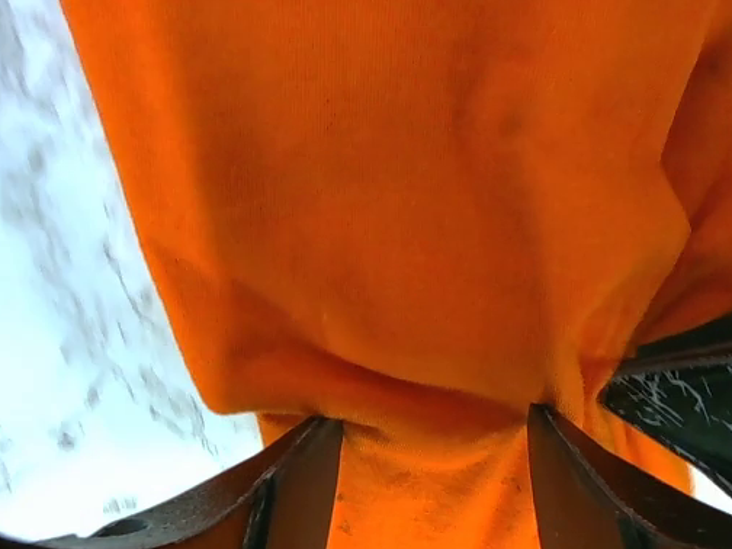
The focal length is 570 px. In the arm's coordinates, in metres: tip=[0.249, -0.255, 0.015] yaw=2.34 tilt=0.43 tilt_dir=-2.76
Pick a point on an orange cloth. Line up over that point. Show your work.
Orange cloth: pixel (417, 211)
Going straight down, the gripper lands at: (430, 419)
Offset right in the picture: about -0.002 m
Offset up in the picture: about 0.055 m
Picture right, in the arm's axes = (cos(yaw), sin(yaw)) = (cos(2.34), sin(2.34)) = (-0.696, 0.718)
Picture up, in the arm's axes = (-sin(yaw), cos(yaw)) = (-0.718, -0.696)
Move = offset right * picture right + offset up * picture up = -0.002 * (-0.696, 0.718) + 0.055 * (-0.718, -0.696) = (-0.038, -0.040) m
Goal = tip + move = (0.249, -0.255) + (-0.038, -0.040) = (0.211, -0.295) m
Length of the move = sqrt((-0.038)^2 + (-0.040)^2) = 0.055 m
Lined up to begin with (within 0.02 m)? 0.055 >= 0.02, so no
